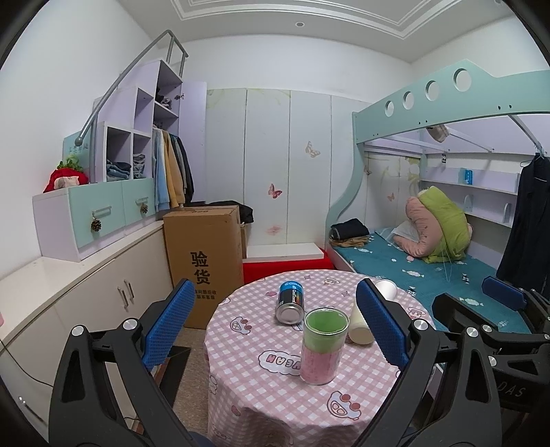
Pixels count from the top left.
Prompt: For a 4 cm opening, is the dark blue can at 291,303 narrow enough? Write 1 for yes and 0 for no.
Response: 0

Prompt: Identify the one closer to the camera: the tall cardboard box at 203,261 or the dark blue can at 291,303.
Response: the dark blue can

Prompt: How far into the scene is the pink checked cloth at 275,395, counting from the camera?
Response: 26.1 cm

